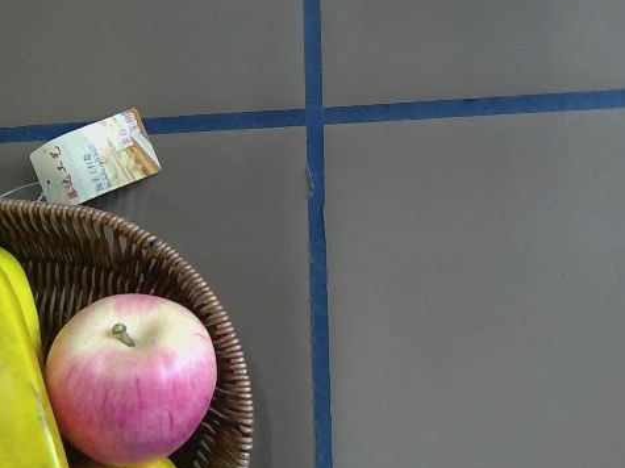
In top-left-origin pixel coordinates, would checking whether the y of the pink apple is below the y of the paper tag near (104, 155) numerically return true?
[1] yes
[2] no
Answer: 2
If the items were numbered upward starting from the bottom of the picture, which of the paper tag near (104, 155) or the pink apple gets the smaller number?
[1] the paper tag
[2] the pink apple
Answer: 2
